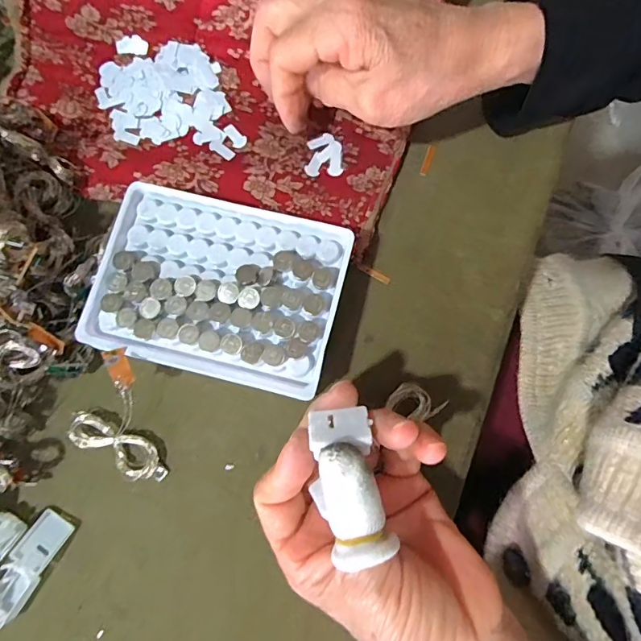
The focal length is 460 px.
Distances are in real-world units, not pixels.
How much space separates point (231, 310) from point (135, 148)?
0.14 meters

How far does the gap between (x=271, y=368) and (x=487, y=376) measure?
5.02 inches

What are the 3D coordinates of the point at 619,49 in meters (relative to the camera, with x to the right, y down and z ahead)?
(0.163, -0.148, 0.252)

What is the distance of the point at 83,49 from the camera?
31.0cm

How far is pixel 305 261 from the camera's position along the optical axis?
25.5 centimetres

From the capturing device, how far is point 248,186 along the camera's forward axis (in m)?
0.29

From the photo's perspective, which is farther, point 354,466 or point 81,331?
point 81,331

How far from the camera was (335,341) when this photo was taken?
27.4cm

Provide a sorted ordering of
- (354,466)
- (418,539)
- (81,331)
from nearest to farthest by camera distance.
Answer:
(354,466)
(418,539)
(81,331)

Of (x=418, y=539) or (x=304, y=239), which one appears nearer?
(x=418, y=539)

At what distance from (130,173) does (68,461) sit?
17.5 cm

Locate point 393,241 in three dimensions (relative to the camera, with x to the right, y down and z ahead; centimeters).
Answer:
(4.6, -5.0, 29.2)

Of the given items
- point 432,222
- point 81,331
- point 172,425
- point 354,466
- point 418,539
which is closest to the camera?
point 354,466

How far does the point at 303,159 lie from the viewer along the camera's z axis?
29.1 cm

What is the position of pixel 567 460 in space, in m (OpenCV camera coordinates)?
(0.147, 0.083, 0.275)

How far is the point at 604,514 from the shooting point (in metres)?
0.20

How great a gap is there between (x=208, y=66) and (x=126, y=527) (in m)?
0.29

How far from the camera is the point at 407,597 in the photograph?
179 millimetres

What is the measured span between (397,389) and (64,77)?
0.30m

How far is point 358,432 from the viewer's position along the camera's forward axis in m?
0.20

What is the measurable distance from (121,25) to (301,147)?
14.8cm

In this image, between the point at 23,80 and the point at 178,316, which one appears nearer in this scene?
the point at 178,316

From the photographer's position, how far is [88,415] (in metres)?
0.26
